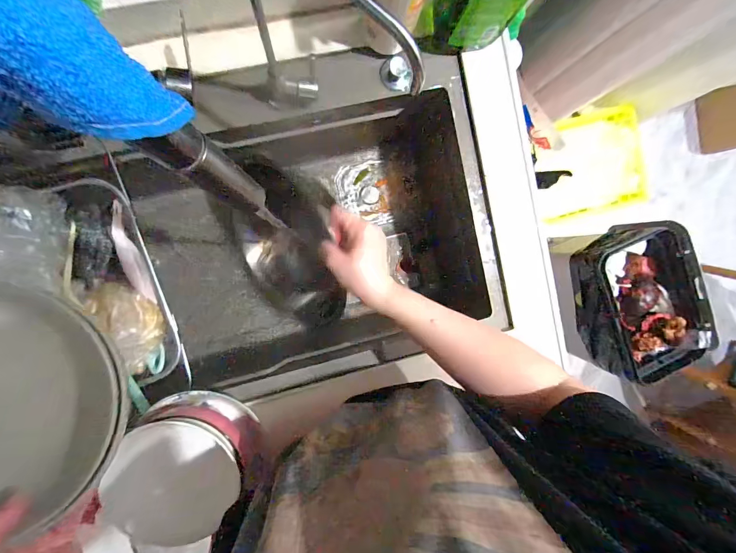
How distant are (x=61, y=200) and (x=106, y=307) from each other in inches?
5.97

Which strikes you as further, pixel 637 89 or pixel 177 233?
pixel 637 89

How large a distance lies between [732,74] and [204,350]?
5.433 feet

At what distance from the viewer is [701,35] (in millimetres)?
957

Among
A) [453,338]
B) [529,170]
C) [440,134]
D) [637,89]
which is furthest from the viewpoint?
[637,89]

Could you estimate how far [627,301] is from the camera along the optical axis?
659mm

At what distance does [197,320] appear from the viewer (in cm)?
64.8

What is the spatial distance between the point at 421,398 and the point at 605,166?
4.009 feet

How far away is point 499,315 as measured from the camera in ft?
1.706

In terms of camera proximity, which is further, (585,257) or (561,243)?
(561,243)

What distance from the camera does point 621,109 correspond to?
1.149 m

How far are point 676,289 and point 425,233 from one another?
0.494 metres

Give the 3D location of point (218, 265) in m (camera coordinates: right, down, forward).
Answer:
(-0.294, -0.022, 0.661)

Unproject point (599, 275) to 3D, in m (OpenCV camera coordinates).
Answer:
(0.425, -0.002, 0.615)

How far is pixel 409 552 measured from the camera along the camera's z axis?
0.199 m

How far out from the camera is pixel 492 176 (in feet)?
1.620

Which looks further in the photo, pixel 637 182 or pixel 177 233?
pixel 637 182

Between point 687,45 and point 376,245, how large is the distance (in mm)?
1281

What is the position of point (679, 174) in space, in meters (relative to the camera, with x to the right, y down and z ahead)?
(1.301, -0.427, 1.399)

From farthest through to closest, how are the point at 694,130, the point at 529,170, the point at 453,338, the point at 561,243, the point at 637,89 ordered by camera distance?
the point at 694,130 > the point at 637,89 > the point at 561,243 > the point at 529,170 > the point at 453,338

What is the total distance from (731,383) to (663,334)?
70.2 centimetres

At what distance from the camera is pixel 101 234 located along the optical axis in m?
0.484

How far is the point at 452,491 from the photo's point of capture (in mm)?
218
